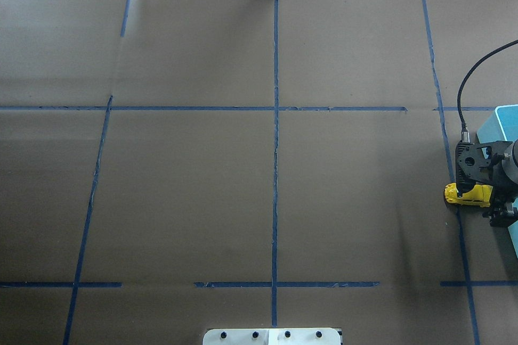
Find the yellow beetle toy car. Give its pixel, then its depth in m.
(479, 196), 0.787 m
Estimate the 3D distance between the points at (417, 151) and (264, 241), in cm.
40.4
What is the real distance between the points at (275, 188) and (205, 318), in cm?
29.6
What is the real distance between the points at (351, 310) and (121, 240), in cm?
49.8
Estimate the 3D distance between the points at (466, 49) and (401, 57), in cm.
17.6
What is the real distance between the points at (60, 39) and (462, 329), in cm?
115.6
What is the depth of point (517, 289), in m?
0.759
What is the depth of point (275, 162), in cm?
85.1
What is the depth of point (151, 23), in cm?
98.0
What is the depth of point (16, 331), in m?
0.719
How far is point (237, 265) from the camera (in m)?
0.766
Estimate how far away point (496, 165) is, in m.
0.581
